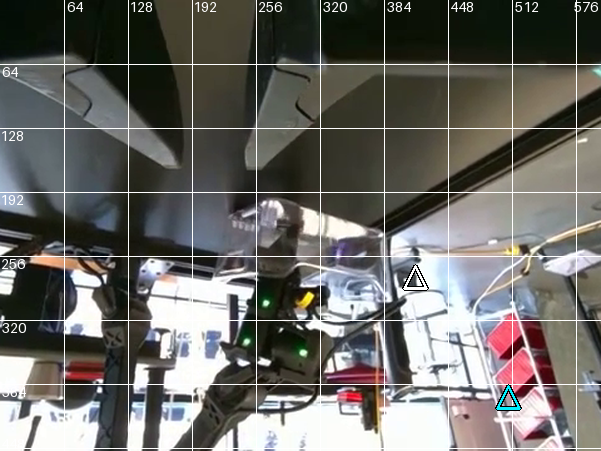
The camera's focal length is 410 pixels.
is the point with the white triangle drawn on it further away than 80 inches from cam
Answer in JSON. {"answer": true}
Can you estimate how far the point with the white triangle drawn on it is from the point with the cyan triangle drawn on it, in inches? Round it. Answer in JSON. {"answer_in": 62}
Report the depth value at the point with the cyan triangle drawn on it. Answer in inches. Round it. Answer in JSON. {"answer_in": 157}
